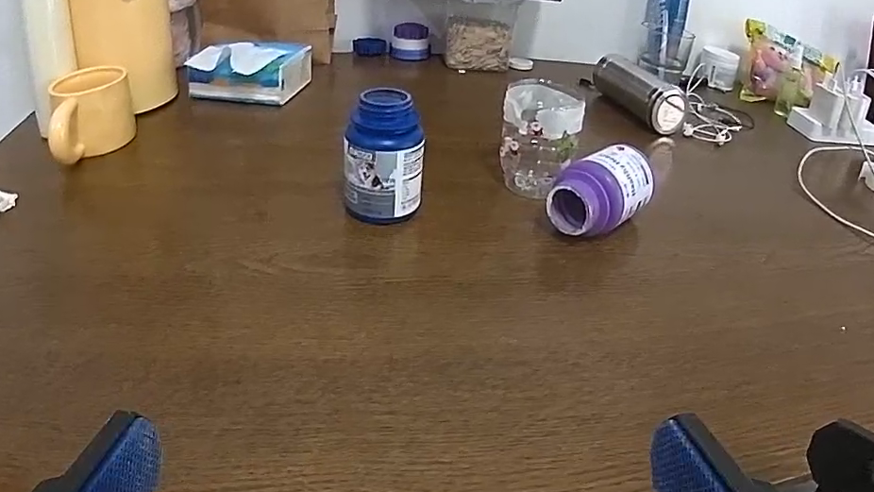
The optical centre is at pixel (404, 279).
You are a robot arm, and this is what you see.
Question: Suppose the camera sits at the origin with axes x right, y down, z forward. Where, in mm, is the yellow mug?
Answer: [-322, -153, 524]

